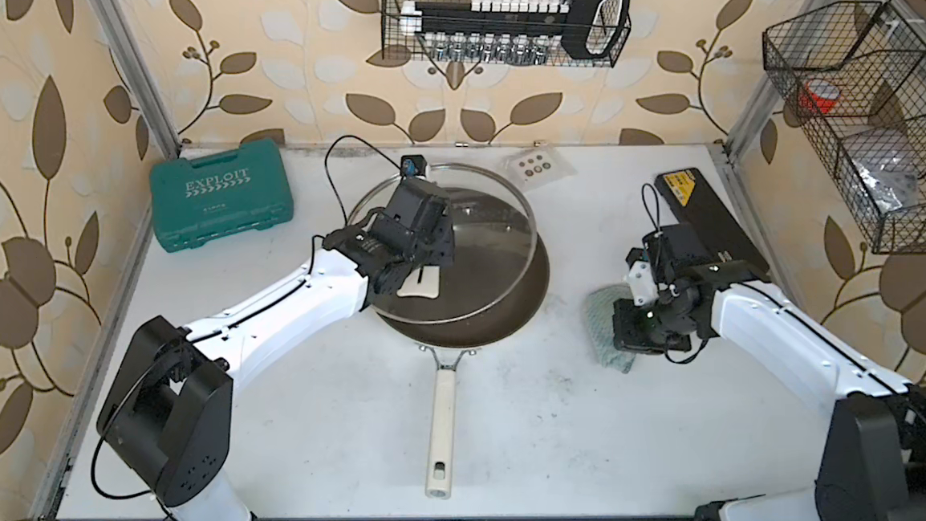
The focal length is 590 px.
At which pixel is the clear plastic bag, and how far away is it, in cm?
(891, 178), 74.3 cm
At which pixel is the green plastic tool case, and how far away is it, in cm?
(205, 196), 108.5 cm
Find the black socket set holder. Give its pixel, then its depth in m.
(592, 18), 0.853 m
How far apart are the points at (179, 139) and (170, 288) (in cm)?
36.4
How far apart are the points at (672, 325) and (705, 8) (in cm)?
59.4
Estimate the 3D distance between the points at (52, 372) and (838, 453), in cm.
96.8
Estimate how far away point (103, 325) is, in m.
1.02
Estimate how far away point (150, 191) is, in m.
1.09
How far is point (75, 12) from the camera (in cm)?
93.8
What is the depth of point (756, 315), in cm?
57.1
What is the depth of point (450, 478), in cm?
71.2
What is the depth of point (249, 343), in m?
0.49
